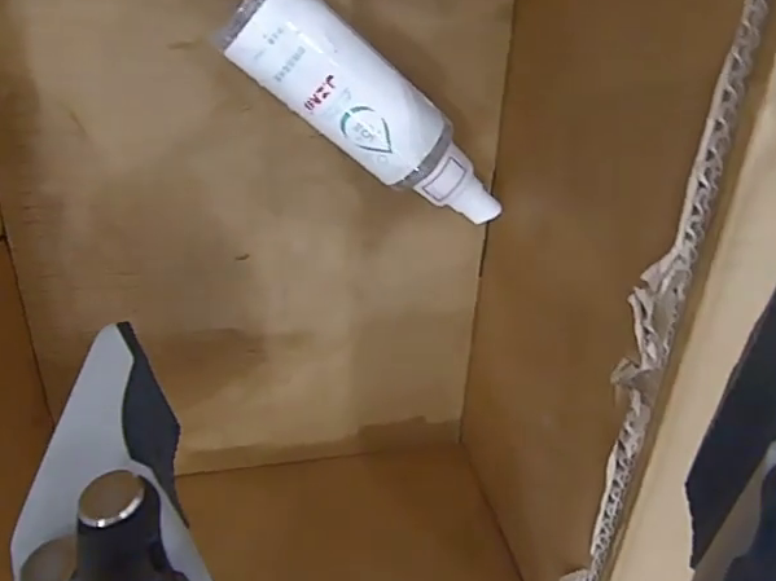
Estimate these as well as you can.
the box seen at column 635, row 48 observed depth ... 190mm
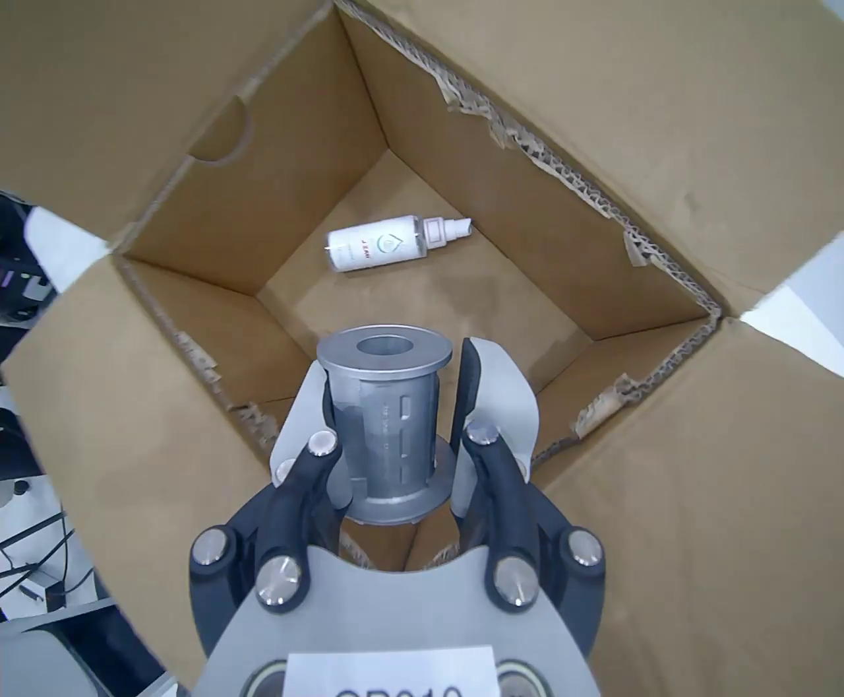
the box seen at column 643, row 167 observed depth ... 148mm
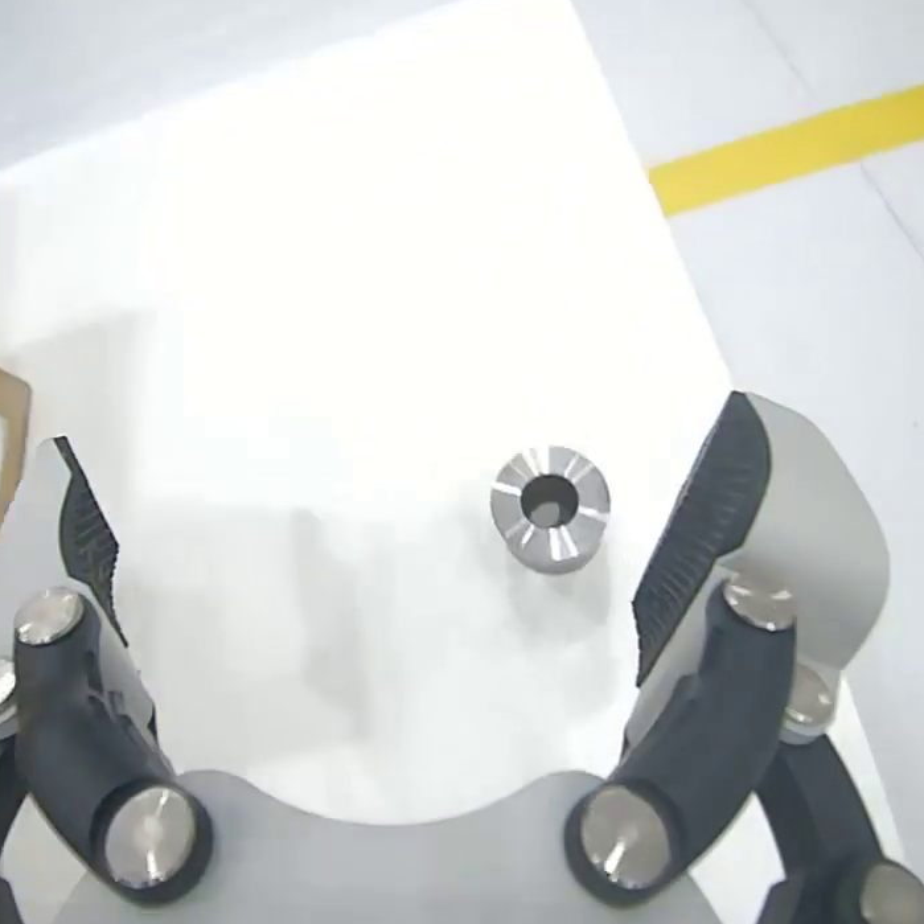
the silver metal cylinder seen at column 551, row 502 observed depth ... 219mm
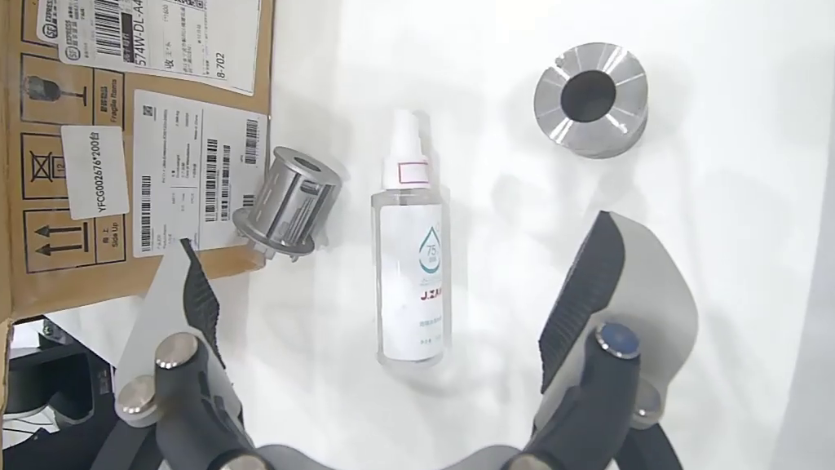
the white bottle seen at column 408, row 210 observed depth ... 211mm
